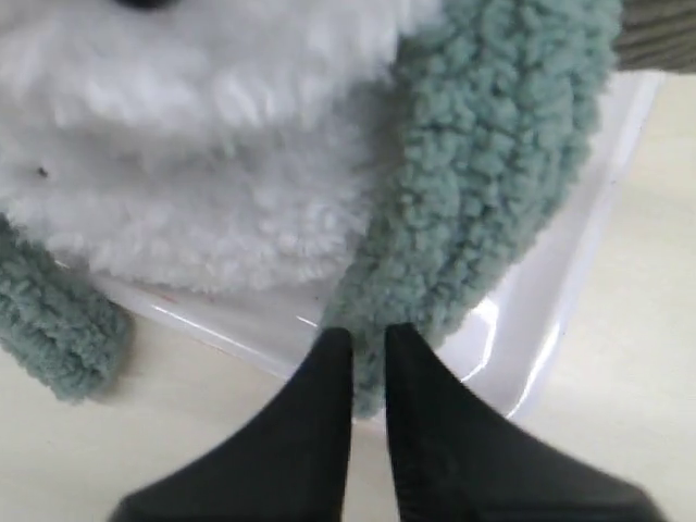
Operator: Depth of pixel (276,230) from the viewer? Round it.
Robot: It's 10cm away.
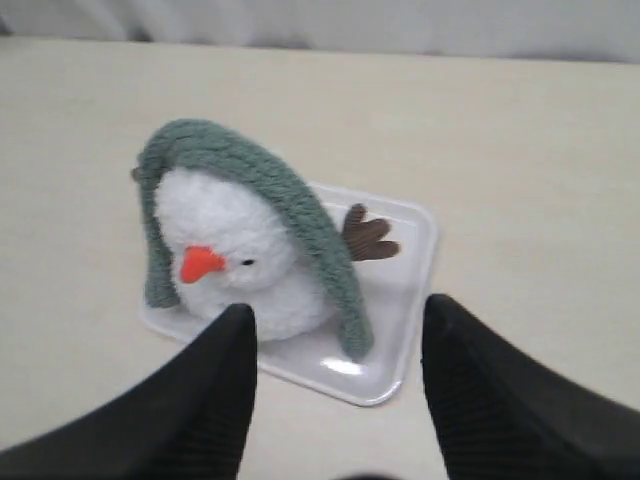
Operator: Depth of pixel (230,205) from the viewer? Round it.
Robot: It's 31cm away.
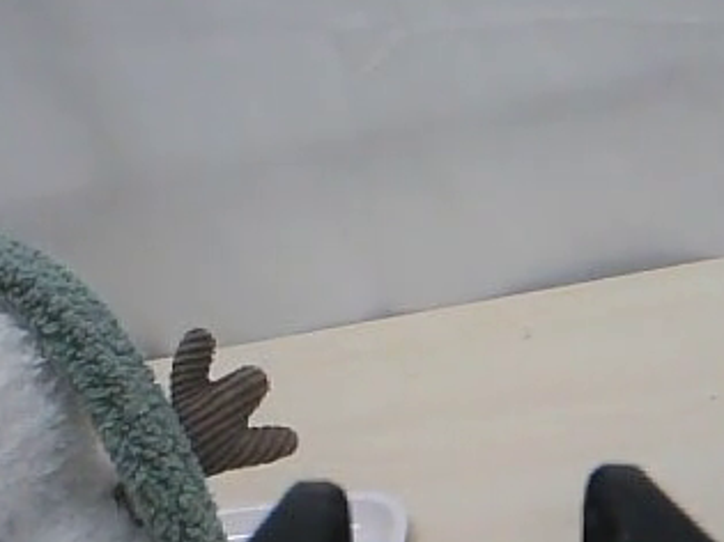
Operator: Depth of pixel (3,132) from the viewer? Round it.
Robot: It's 70cm away.
